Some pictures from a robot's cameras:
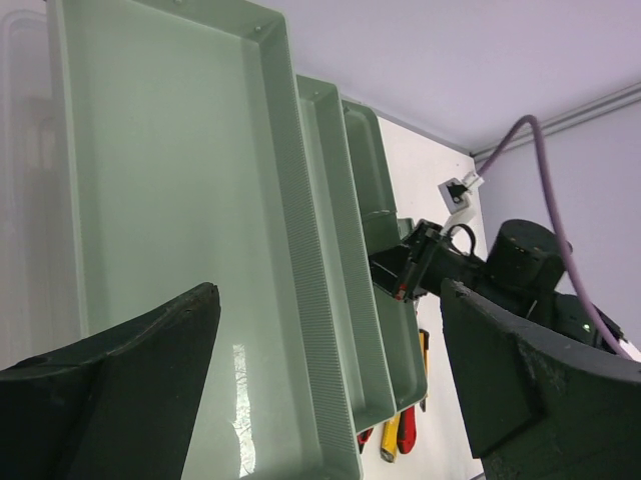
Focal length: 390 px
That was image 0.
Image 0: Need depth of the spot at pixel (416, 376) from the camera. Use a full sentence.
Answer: Measured from the camera, the spot at pixel (416, 376) is 545 mm away.
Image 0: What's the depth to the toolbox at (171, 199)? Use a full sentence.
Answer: Along the camera's viewing axis, the toolbox at (171, 199) is 271 mm out.
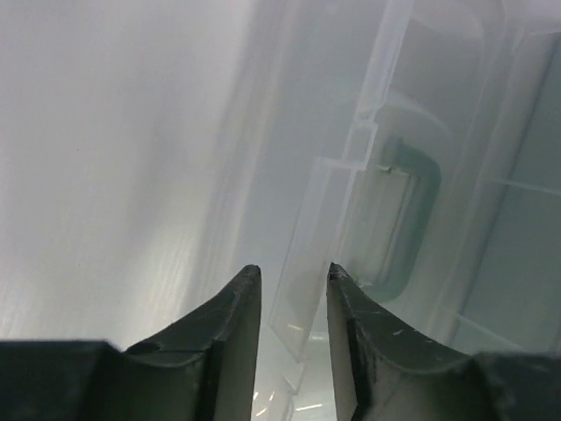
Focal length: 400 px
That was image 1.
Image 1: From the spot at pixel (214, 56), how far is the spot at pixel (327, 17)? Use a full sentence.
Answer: The distance separating the spot at pixel (214, 56) and the spot at pixel (327, 17) is roughly 68 mm.
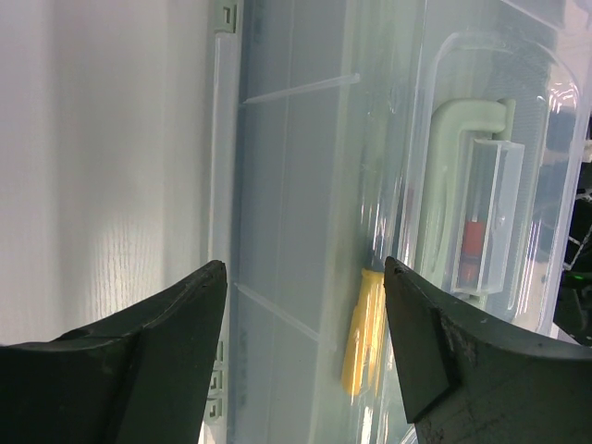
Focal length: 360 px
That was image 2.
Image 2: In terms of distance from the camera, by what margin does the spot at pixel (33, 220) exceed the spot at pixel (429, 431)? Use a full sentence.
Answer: The distance from the camera to the spot at pixel (33, 220) exceeds that to the spot at pixel (429, 431) by 161 mm.
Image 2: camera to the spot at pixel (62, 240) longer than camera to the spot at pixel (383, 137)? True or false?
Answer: True.
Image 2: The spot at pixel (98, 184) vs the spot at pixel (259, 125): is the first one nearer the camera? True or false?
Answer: False.
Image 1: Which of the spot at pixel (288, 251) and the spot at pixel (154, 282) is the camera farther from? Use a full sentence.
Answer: Out of the spot at pixel (288, 251) and the spot at pixel (154, 282), the one further from the camera is the spot at pixel (288, 251).
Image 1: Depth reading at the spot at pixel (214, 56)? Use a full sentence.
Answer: Looking through the camera, the spot at pixel (214, 56) is about 199 mm away.
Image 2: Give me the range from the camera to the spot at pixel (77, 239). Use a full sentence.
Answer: The distance between the lens and the spot at pixel (77, 239) is 270 mm.
